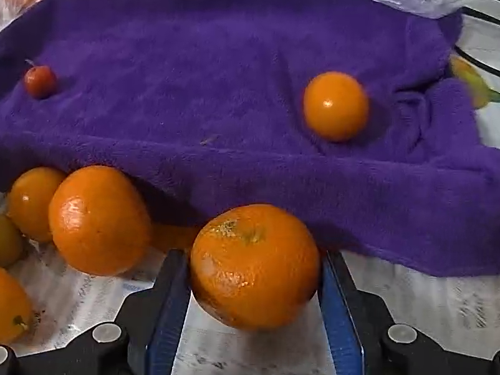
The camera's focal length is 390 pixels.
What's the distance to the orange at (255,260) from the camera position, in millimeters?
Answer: 101 mm
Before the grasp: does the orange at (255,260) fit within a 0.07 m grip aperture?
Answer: yes
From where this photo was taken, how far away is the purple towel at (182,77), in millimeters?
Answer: 237 mm
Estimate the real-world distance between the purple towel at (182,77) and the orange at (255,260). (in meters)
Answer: 0.164 m
